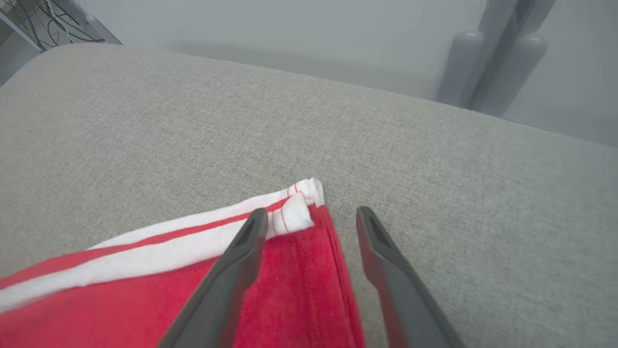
(1) Which one is more distant from the lens: the point at (414, 213) or the point at (525, 44)?
A: the point at (414, 213)
B: the point at (525, 44)
Solution: B
(2) Tell me the distance from the viewpoint to the point at (517, 152).
A: 8.2 centimetres
B: 3.8 centimetres
C: 17.9 centimetres
D: 1.7 centimetres
Solution: C
(3) Compute the depth of the point at (458, 17) in camera coordinates.
A: 29.9 centimetres
B: 41.9 centimetres
Solution: A
